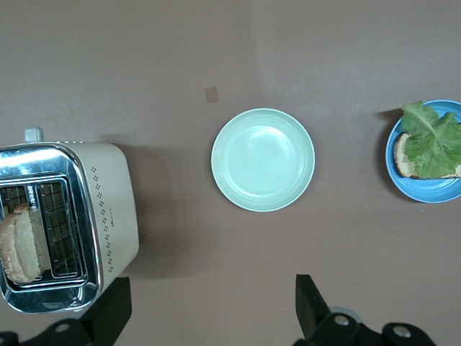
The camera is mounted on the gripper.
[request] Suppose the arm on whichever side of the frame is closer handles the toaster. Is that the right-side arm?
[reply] no
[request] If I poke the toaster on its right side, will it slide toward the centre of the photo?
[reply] no
